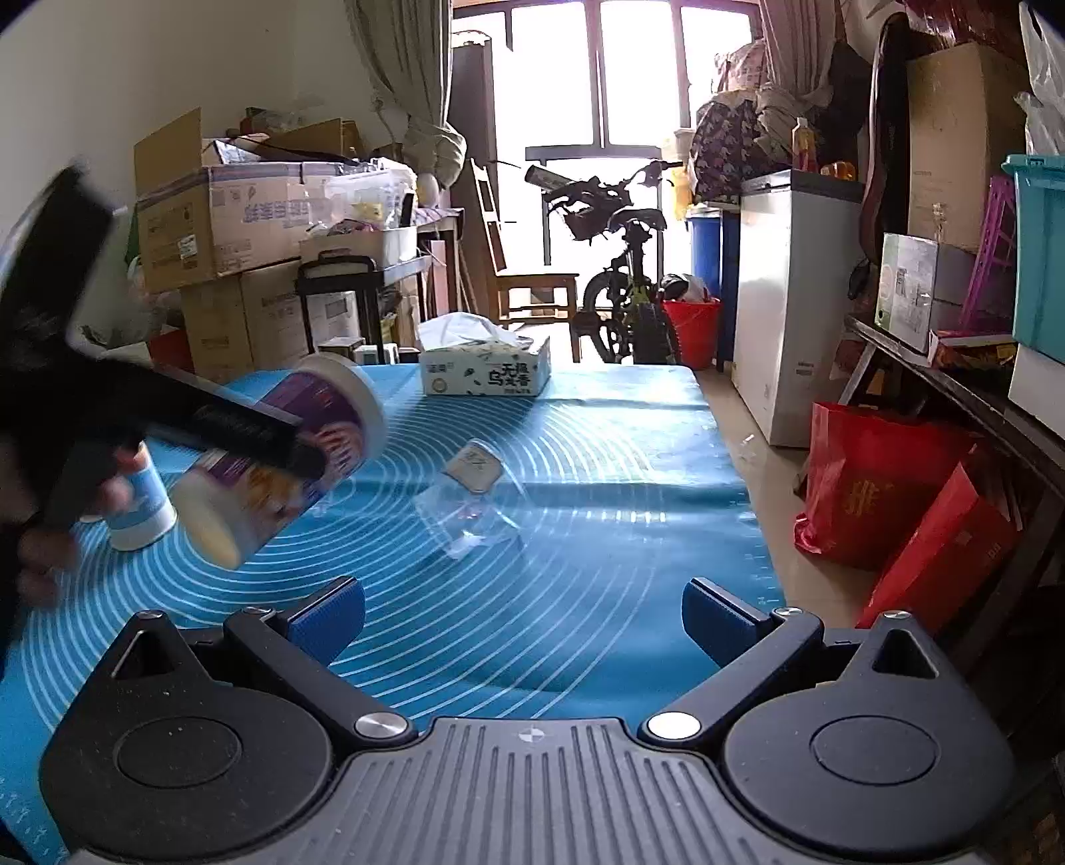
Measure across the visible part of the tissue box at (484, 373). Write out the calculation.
Real span ≈ 5.6 cm
Opposite edges: (483, 340), (486, 394)
Span in pixels = √((486 - 483)² + (394 - 340)²) = 54 px
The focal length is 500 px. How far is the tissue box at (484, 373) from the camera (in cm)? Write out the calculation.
Distance from the camera = focal length · real span / span in pixels = 500 · 5.6 / 54 = 51.9 cm
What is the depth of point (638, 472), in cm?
36.1
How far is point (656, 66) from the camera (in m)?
2.159
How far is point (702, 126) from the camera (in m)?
1.546
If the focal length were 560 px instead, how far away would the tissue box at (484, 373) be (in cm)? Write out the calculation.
Distance from the camera = focal length · real span / span in pixels = 560 · 5.6 / 54 = 58.1 cm
